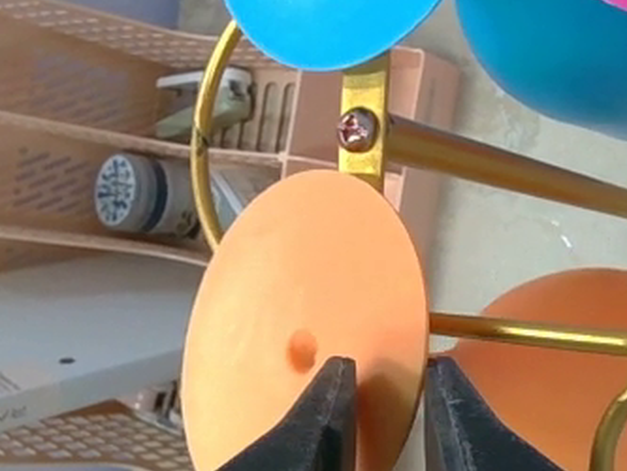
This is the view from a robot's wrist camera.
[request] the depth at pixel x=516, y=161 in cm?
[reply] ~20.9 centimetres
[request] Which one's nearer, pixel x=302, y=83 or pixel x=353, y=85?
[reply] Pixel x=353, y=85
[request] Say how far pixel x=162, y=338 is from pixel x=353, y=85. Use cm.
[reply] ~37.9 centimetres
